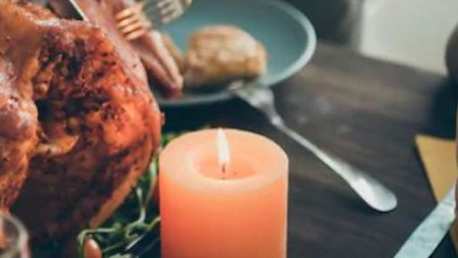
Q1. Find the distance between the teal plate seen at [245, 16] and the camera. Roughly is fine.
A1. 185 centimeters

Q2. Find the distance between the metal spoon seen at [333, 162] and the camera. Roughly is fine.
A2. 158 centimeters

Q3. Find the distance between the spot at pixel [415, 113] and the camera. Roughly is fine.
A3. 167 centimeters

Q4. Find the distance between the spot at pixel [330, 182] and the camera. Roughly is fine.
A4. 157 centimeters

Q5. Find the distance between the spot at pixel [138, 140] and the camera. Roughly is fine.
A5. 146 centimeters

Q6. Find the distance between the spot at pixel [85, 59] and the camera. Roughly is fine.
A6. 144 centimeters

